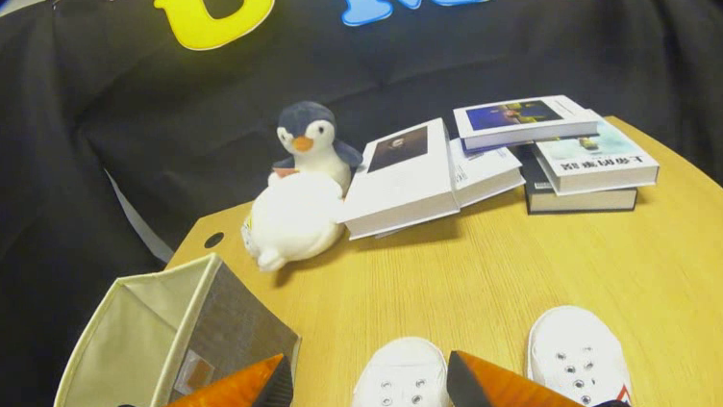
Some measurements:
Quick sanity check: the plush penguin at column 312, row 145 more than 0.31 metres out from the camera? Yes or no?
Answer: Yes.
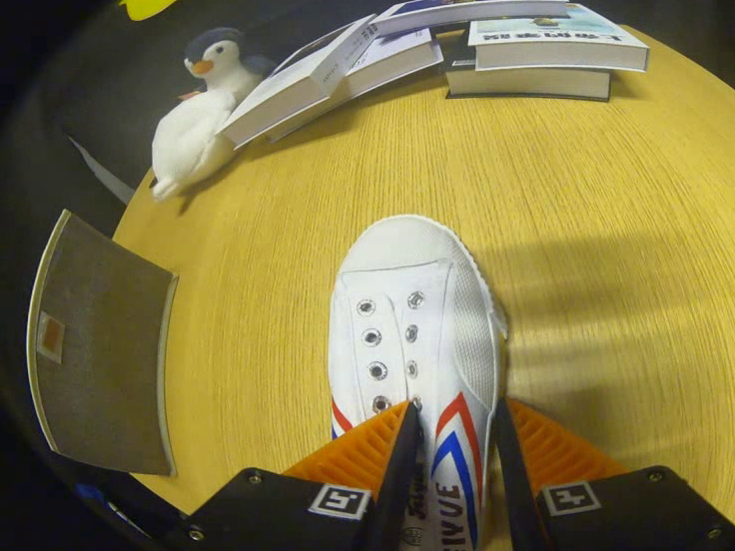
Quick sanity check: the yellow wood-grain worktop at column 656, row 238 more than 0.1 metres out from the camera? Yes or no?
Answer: Yes.
